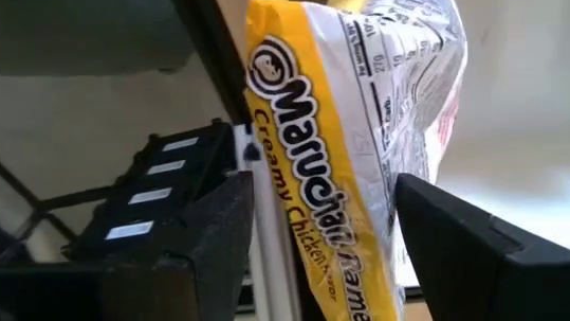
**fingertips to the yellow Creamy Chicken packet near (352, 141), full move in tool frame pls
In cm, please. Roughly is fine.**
0 centimeters right; 2 centimeters up; 2 centimeters back

